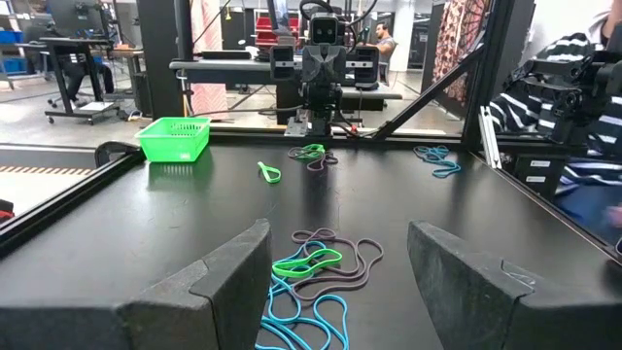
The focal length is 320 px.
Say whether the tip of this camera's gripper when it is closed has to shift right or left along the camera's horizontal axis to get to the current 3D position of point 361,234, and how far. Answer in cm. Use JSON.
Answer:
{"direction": "right", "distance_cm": 5.1}

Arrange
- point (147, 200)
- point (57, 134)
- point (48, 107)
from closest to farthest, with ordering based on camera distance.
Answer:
point (147, 200) < point (57, 134) < point (48, 107)

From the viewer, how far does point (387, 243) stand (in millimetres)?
395

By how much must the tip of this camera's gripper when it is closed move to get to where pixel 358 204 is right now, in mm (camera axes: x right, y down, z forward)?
(59, 22, 377)

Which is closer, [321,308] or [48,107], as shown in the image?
[321,308]

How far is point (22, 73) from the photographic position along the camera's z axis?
4064 millimetres

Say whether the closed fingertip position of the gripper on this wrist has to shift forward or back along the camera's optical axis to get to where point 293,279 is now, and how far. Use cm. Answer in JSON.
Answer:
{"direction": "forward", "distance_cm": 22.1}

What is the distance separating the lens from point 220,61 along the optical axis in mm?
1137

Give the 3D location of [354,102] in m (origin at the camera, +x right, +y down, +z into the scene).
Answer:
(0.144, -0.268, 1.116)

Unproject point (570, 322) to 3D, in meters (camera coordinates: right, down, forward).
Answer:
(0.038, 0.021, 0.046)

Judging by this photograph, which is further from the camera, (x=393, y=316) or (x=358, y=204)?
(x=358, y=204)

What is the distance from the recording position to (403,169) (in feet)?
2.055

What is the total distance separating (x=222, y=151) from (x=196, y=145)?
7.3cm

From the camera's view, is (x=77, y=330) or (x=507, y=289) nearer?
(x=77, y=330)

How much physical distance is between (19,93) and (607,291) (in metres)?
6.369

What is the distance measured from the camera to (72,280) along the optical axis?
319mm

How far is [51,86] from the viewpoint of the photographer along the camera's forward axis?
465.4 cm

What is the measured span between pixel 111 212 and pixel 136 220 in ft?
0.168

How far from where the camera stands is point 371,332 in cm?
27.5

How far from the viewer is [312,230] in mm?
415

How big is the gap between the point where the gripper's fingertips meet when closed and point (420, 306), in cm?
23.8

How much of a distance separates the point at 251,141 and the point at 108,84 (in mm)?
4627

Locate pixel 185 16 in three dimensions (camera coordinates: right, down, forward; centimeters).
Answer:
(-42.8, -54.0, 104.1)

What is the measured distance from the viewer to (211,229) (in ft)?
1.345

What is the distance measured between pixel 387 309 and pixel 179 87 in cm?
109.1

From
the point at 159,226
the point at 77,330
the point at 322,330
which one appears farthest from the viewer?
the point at 159,226

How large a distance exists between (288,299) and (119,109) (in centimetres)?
473.6
